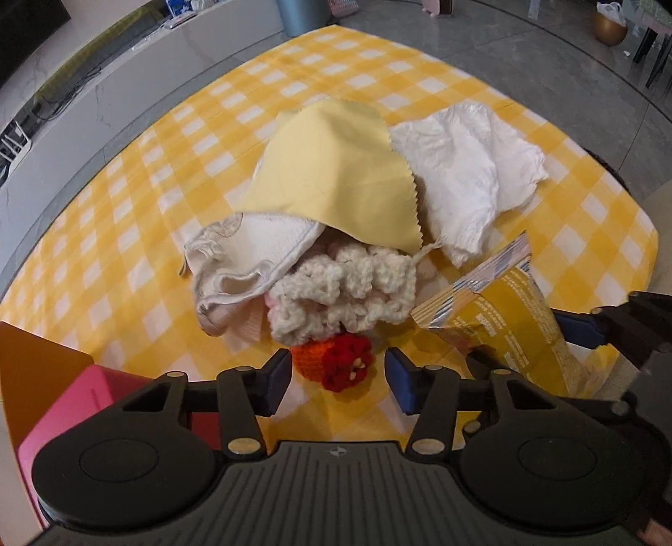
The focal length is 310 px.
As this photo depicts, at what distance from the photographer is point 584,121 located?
0.782 meters

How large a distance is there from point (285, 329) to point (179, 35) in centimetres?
159.1

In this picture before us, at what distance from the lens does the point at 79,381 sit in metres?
0.099

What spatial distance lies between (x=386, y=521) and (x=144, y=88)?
168.7cm

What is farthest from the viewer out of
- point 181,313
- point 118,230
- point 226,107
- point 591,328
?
point 226,107

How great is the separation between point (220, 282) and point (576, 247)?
27.7 cm

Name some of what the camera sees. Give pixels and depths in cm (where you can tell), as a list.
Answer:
- red-orange knitted ball (336, 363): 16.3 cm
- white cloth (466, 167): 20.1 cm
- pale yellow cloth (336, 171): 16.0 cm
- pink box (80, 416)
- yellow checked tablecloth (139, 197): 30.4 cm

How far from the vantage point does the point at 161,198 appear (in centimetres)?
29.4

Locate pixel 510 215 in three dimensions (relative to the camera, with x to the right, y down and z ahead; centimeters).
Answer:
(14.3, -5.5, 22.8)

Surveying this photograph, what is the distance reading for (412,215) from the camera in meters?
0.169

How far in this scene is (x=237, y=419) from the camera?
72 mm

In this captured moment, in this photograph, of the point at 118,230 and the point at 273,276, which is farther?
the point at 118,230

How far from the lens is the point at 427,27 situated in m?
1.125

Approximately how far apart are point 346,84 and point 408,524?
0.389 meters

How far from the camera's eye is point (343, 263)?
0.158 metres

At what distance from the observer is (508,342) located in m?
0.146

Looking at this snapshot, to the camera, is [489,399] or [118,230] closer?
[489,399]

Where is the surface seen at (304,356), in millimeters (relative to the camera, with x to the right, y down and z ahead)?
(-18, 42, 172)
